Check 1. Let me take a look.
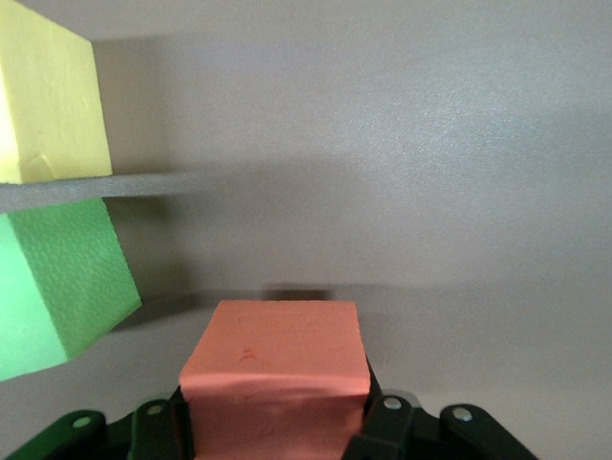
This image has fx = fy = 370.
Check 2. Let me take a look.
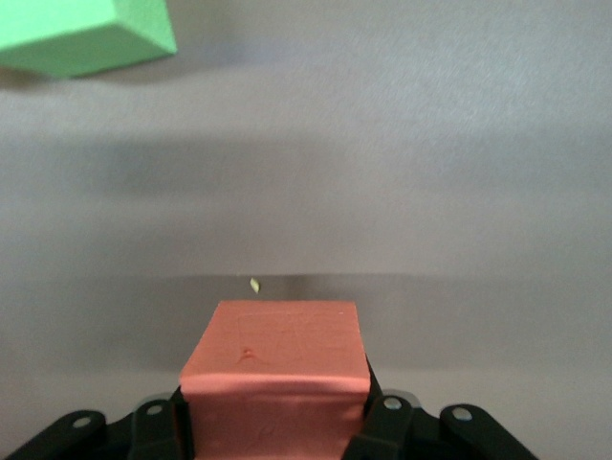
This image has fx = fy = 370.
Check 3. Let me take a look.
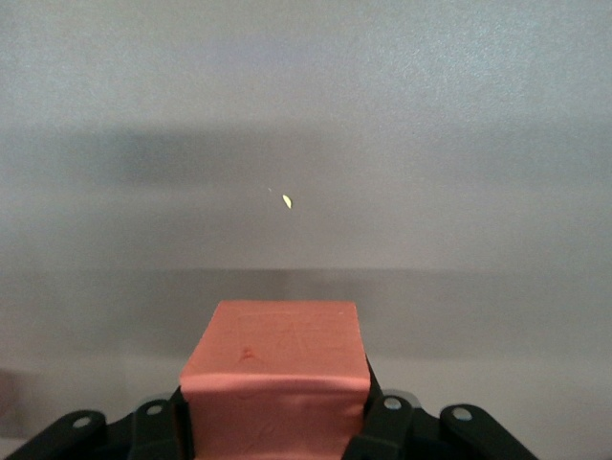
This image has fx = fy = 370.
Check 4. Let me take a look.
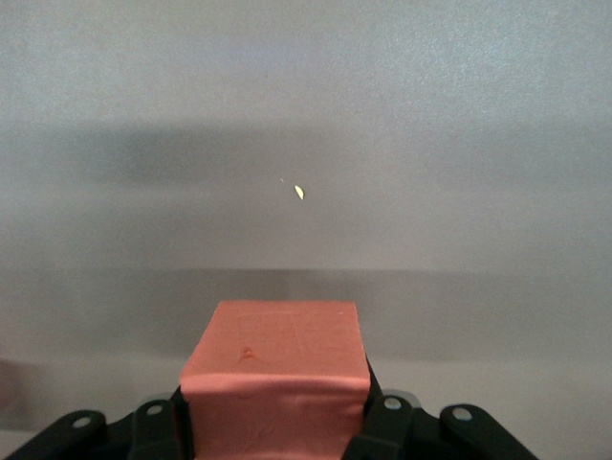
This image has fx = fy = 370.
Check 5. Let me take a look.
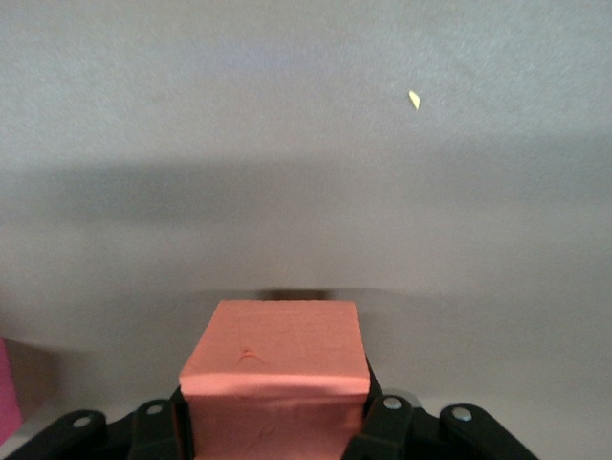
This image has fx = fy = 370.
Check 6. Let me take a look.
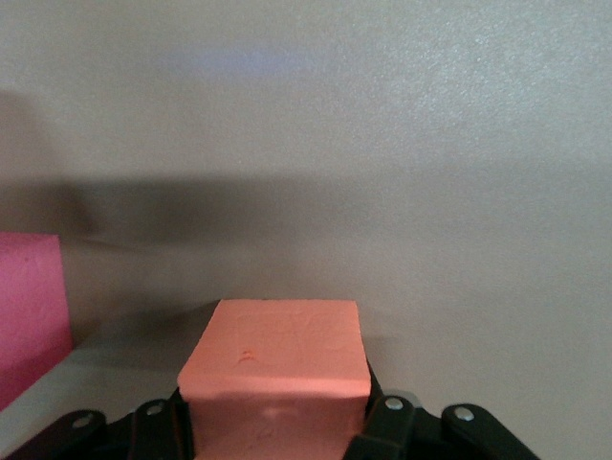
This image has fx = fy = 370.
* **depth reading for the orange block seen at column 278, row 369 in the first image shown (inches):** 5
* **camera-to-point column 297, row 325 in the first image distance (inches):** 6
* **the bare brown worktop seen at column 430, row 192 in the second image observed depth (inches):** 8
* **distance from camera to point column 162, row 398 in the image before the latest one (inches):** 8
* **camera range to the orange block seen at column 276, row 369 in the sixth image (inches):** 5
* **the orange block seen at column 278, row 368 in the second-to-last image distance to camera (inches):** 5
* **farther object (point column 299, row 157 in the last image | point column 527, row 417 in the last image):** point column 527, row 417 in the last image
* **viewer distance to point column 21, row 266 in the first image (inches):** 5
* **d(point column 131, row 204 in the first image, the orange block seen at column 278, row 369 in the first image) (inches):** 5
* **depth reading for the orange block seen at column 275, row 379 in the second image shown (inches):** 5
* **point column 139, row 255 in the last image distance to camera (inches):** 7
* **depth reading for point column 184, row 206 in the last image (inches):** 6
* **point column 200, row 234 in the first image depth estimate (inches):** 8
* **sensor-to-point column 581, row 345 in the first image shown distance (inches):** 8
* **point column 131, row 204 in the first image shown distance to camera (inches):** 7
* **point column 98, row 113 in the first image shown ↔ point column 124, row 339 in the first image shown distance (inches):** 5
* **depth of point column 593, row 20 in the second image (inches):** 7
